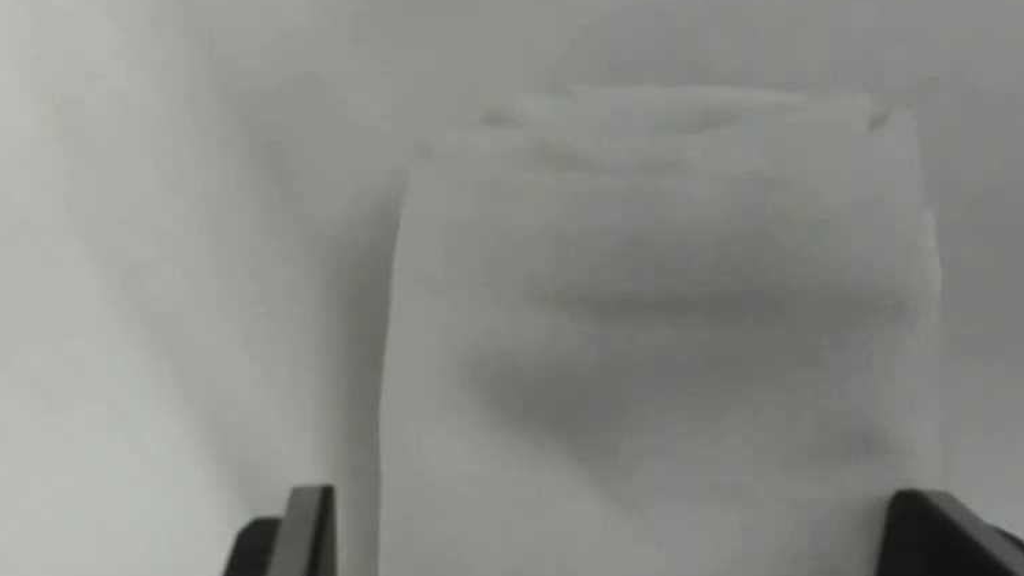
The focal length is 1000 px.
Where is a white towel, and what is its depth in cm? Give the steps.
Pixel: (660, 367)
Opposite edges: (382, 418), (935, 429)
Apparent size = √((935 - 382)² + (429 - 418)²) = 553 px
Physical size ≈ 9.4 cm
Distance = focal length × physical size / apparent size = 1000 × 9.4 / 553 = 17.0 cm
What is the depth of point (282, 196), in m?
0.219
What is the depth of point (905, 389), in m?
0.166
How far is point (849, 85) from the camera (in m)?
0.199
